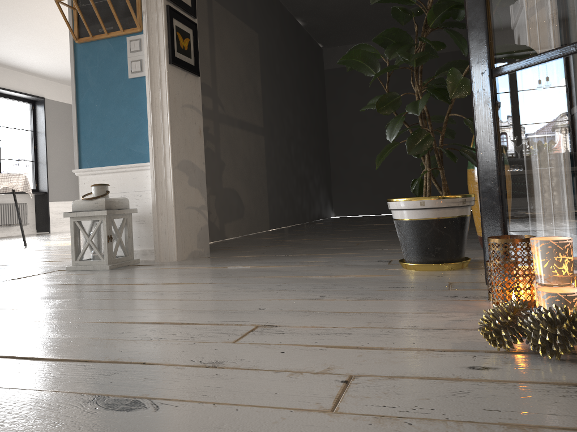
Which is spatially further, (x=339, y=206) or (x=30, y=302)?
(x=339, y=206)

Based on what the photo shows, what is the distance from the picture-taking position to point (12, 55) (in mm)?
8069

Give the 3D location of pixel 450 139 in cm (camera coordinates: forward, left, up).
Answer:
(816, -266, 125)

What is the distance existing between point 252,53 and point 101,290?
403cm

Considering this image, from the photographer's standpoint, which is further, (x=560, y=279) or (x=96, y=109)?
(x=96, y=109)

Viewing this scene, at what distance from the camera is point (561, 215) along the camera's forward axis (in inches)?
52.9

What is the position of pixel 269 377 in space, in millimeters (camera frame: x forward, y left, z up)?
(905, 33, -284)

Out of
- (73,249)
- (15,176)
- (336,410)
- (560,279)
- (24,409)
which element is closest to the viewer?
(336,410)

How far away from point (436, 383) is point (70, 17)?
3.23 metres

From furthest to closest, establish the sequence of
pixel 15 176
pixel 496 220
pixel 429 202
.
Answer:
pixel 15 176
pixel 429 202
pixel 496 220

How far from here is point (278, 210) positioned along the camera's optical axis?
6.05 metres

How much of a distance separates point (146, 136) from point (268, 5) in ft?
12.3

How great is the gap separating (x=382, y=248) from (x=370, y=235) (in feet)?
3.54

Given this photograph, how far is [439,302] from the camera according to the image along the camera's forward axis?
4.66 ft

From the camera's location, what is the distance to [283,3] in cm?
660

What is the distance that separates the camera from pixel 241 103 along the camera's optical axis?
510 cm

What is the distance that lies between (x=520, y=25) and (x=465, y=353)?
963 mm

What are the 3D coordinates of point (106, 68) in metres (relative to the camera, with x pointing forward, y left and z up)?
(3.09, 1.14, 0.92)

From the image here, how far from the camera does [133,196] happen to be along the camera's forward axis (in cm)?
306

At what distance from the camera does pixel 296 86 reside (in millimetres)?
7035

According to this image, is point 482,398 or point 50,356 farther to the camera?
point 50,356

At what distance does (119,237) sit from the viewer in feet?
9.35

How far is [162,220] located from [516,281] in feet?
7.18
